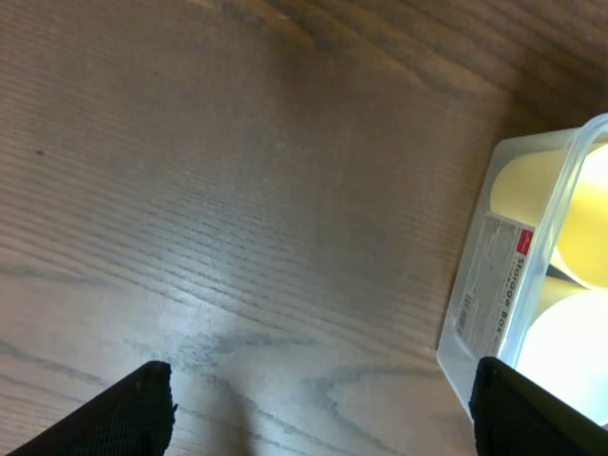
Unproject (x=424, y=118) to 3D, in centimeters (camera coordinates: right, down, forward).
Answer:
(7.7, -7.0, 27.4)

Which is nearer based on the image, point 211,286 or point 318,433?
point 211,286

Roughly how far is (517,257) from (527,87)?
5.02 inches

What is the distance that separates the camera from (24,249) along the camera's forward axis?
271 mm

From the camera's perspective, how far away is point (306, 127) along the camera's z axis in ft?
0.886

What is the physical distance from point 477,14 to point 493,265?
0.155 metres

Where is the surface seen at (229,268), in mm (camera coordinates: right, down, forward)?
(-48, 26, 284)

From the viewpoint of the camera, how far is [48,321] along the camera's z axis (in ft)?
0.924

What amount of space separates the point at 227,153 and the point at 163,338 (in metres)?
0.130

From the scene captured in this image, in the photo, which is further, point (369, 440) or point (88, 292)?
point (369, 440)

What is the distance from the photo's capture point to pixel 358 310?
297mm

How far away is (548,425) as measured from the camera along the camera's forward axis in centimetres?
6.4

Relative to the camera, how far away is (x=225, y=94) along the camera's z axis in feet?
0.861

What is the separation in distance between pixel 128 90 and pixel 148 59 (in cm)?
2.2

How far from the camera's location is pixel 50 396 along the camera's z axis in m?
0.292

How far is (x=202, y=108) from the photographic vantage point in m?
0.263

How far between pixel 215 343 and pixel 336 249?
0.103 meters

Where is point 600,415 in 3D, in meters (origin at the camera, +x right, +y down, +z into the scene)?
(0.157, 0.099, 0.224)

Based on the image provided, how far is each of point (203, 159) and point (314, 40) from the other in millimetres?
98

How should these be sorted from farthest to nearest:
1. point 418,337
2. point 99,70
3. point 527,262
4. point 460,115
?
point 418,337, point 460,115, point 99,70, point 527,262

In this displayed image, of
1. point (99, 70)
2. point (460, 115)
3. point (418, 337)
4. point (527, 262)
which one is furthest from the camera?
point (418, 337)

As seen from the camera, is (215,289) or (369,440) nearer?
(215,289)

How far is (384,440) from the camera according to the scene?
31.8 cm
